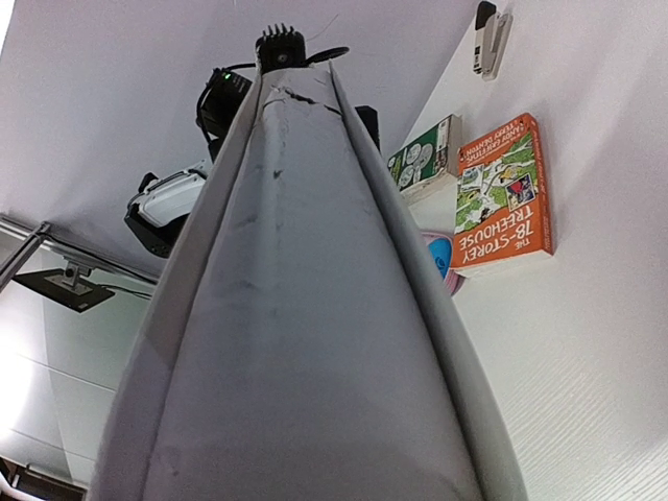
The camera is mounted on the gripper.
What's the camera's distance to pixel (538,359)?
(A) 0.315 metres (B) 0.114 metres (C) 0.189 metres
A
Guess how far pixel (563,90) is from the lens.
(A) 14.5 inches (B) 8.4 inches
A
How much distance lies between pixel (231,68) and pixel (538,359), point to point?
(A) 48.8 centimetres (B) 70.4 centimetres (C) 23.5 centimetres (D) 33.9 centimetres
B
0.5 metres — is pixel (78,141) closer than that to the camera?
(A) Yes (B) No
B
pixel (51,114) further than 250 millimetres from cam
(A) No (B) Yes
B
